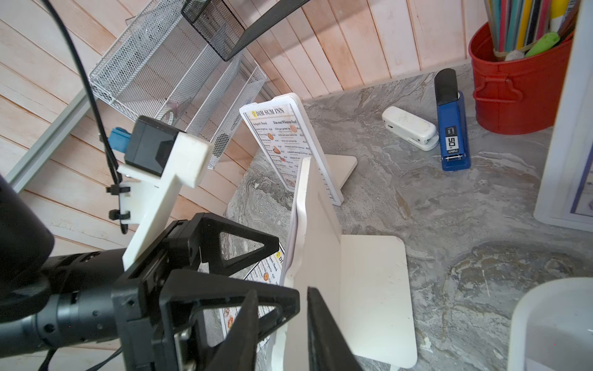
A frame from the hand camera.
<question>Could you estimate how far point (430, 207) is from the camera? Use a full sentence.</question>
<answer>In camera coordinates, point (430, 207) has a depth of 0.31 m.</answer>
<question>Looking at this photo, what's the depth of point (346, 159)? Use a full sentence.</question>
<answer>In camera coordinates, point (346, 159) has a depth of 0.45 m.</answer>
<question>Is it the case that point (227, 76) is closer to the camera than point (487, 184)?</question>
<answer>no</answer>
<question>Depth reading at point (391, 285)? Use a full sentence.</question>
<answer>The image puts point (391, 285) at a depth of 0.29 m.</answer>
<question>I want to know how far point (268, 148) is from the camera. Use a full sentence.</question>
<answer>The distance between the camera and point (268, 148) comes out to 0.44 m.</answer>
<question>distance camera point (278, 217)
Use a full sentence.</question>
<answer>As far as I can tell, point (278, 217) is 0.52 m from the camera.</answer>
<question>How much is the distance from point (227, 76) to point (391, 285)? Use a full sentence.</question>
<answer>Point (391, 285) lies at a distance from point (227, 76) of about 0.60 m.</answer>
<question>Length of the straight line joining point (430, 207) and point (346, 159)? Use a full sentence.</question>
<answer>Between point (430, 207) and point (346, 159), the distance is 0.18 m.</answer>
